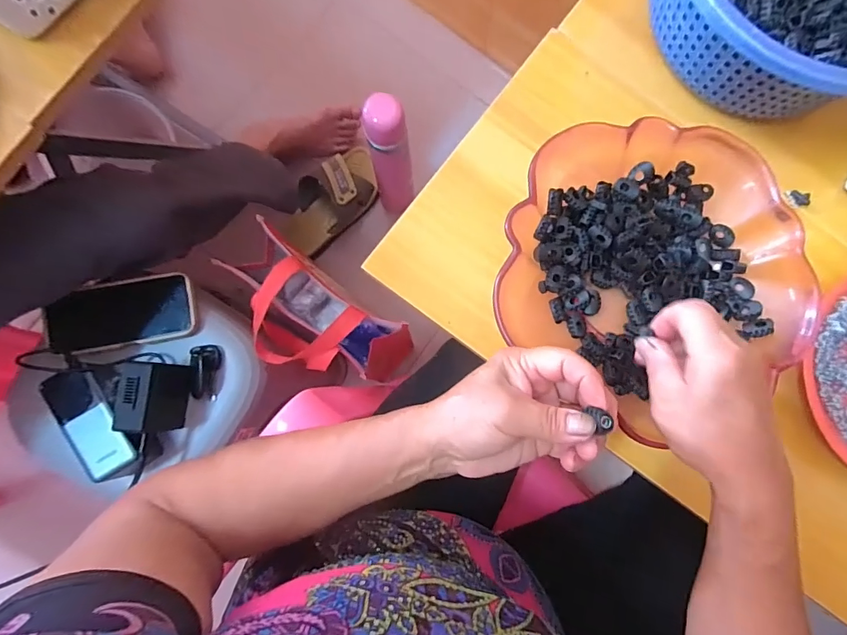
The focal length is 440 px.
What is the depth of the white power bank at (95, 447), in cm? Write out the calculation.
Edges: (81, 413), (118, 475)
Real span ≈ 8.1 cm
Span in the image = √((118 - 81)² + (475 - 413)²) = 72 px
Distance from the camera = focal length × real span / span in the image = 440 × 8.1 / 72 = 49.5 cm
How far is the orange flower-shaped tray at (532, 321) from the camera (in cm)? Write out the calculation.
Edges: (655, 118), (657, 449)
Real span ≈ 27.7 cm
Span in the image = √((657 - 655)² + (449 - 118)²) = 331 px
Distance from the camera = focal length × real span / span in the image = 440 × 27.7 / 331 = 36.8 cm
